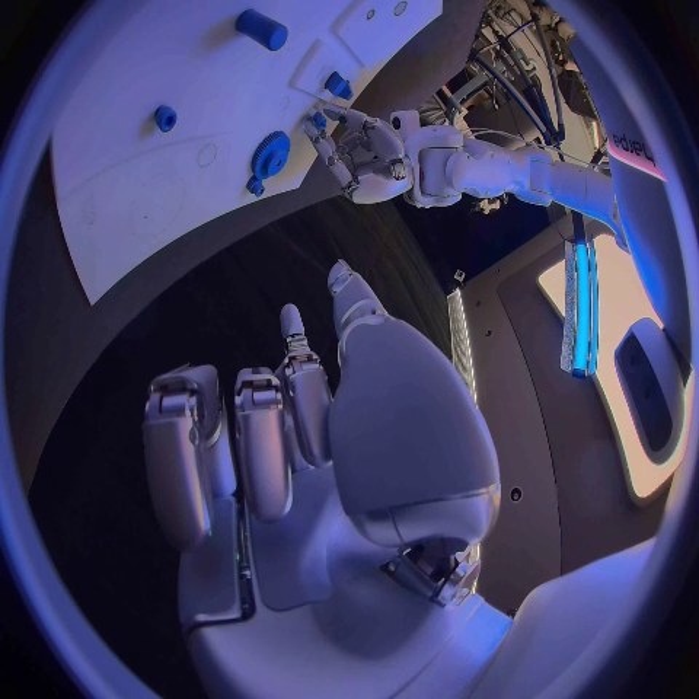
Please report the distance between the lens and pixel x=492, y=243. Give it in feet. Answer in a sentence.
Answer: Seen from the camera, pixel x=492, y=243 lies at a depth of 7.5 feet.
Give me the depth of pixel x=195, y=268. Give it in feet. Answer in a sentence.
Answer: In this image, the depth of pixel x=195, y=268 is roughly 0.8 feet.
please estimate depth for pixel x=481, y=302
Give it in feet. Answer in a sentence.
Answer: The distance between the lens and pixel x=481, y=302 is 7.8 feet.
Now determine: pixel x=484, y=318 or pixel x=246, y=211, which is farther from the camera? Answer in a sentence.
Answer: Of pixel x=484, y=318 and pixel x=246, y=211, the one sitting further away is pixel x=484, y=318.
